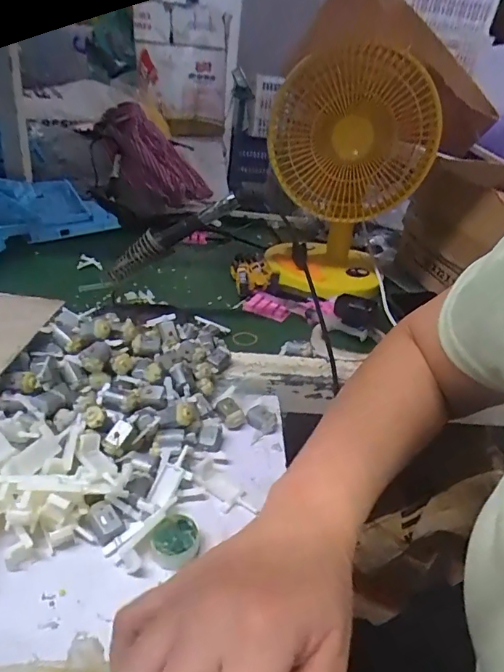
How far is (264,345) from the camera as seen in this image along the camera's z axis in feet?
1.835

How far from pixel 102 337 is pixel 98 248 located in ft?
1.482

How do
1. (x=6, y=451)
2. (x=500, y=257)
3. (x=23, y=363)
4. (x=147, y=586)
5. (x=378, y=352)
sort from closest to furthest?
(x=500, y=257) < (x=147, y=586) < (x=6, y=451) < (x=378, y=352) < (x=23, y=363)

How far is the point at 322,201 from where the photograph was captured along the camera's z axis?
64.8cm

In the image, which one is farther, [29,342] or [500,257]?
[29,342]

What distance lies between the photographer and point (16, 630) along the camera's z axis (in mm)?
280

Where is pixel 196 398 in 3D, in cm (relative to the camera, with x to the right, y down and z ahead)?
(-5.2, 5.8, 44.6)

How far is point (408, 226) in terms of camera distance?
0.789m

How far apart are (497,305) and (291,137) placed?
412 millimetres

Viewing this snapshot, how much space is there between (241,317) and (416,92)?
1.150ft

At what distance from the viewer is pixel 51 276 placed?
2.259ft

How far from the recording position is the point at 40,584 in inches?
11.98

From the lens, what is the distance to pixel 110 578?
1.022 feet

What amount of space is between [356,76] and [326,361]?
365mm

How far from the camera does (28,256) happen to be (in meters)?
0.694

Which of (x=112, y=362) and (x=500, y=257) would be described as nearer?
(x=500, y=257)

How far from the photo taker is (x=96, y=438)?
0.372m

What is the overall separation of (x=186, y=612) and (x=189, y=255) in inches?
24.89

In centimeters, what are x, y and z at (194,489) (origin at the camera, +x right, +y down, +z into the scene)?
(-4.5, 12.0, 36.9)

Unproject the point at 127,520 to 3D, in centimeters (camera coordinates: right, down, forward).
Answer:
(-9.1, 13.5, 34.6)

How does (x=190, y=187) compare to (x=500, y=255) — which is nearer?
(x=500, y=255)

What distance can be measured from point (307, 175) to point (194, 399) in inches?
14.11

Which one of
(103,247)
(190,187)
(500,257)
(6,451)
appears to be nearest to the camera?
(500,257)
